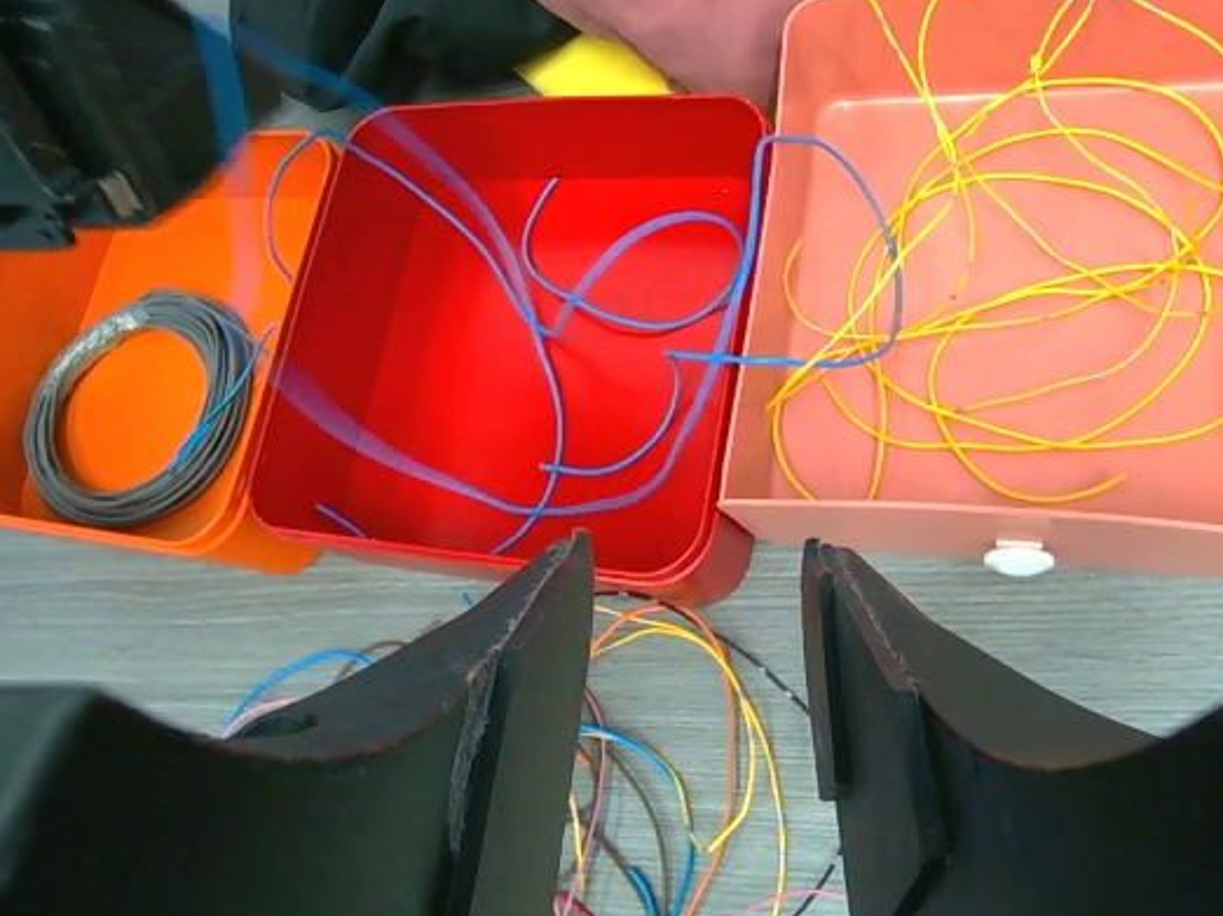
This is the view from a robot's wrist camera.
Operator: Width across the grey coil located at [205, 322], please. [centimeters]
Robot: around 12.0 centimeters
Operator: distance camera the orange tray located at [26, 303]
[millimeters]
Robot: around 440 millimeters
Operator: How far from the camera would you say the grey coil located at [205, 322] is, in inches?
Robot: around 17.3 inches
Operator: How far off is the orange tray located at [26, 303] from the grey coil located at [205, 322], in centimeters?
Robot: around 8.8 centimeters
